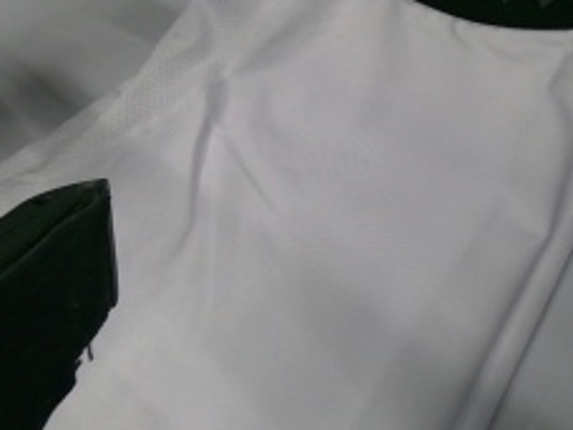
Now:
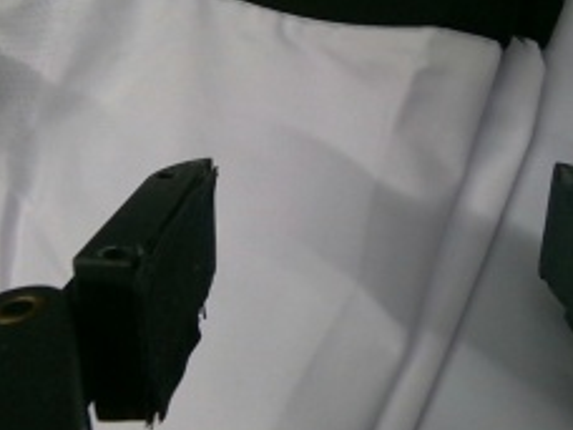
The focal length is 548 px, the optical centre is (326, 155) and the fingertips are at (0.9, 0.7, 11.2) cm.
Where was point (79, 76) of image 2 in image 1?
[278, 43]
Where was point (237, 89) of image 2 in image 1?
[407, 68]
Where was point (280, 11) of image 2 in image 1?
[455, 15]
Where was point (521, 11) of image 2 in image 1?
out of view
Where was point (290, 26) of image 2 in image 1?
[461, 26]
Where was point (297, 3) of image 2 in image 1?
[469, 12]
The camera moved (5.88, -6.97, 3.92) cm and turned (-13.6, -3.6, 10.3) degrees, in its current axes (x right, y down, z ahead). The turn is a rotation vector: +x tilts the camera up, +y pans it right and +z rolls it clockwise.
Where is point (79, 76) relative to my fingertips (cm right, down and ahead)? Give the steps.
Match in image 1: (278, 43)
Lens distortion: small
Corrected for the turn = (278, 43) rotated by (13.6, 3.6, -10.3) degrees = (277, -92)
Shift in x = 277 − 79 = 198 px
Pixels from centre = 277 − 326 = -49 px
Depth = (focal length × move right − pixels from centre × move ahead) / shift = (548 × 5.88 − (-49) × 3.92) / 198 = (3222.24 − (-192.08)) / 198 = 3414.32 / 198 = 17.2 cm
Right of the camera = (x − centre x) × depth / focal length = (79 − 326) × 17.2 / 548 = -7.8 cm
Down from the camera = (y − centre y) × depth / focal length = (76 − 155) × 17.2 / 548 = -2.5 cm
Offset = (right, down, depth) − fingertips = (-7.8, -2.5, 17.2) − (0.9, 0.7, 11.2) = (-8.7, -3.2, 6.0) cm
Is that point where the fingertips would close? no
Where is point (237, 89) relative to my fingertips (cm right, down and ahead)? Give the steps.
Match in image 1: (407, 68)
Lens distortion: small
Corrected for the turn = (407, 68) rotated by (13.6, 3.6, -10.3) degrees = (419, -92)
Shift in x = 419 − 237 = 182 px
Pixels from centre = 419 − 326 = 93 px
Depth = (focal length × move right − pixels from centre × move ahead) / shift = (548 × 5.88 − 93 × 3.92) / 182 = (3222.24 − 364.56) / 182 = 2857.68 / 182 = 15.7 cm
Right of the camera = (x − centre x) × depth / focal length = (237 − 326) × 15.7 / 548 = -2.5 cm
Down from the camera = (y − centre y) × depth / focal length = (89 − 155) × 15.7 / 548 = -1.9 cm
Offset = (right, down, depth) − fingertips = (-2.5, -1.9, 15.7) − (0.9, 0.7, 11.2) = (-3.4, -2.6, 4.5) cm
Is that point where the fingertips would close? no
